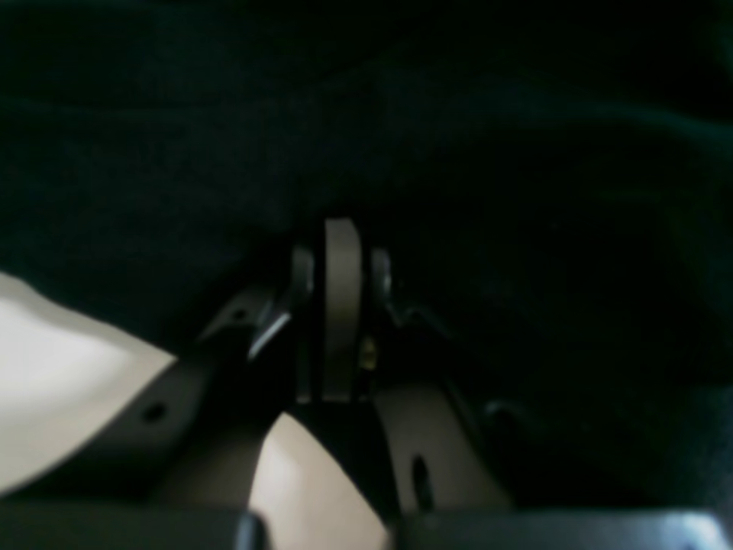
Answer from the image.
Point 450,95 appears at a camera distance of 118 millimeters.
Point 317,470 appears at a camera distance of 123 millimeters.
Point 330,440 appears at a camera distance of 113 millimeters.
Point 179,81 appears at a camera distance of 109 millimeters.
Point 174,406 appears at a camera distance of 59 millimeters.
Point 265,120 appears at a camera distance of 112 millimeters.
